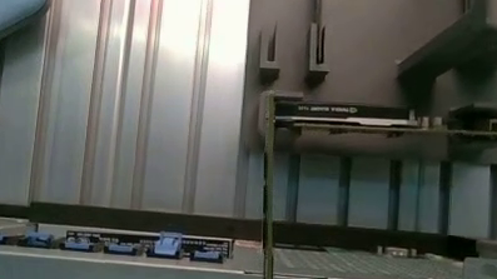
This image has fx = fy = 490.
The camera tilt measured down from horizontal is 82 degrees.
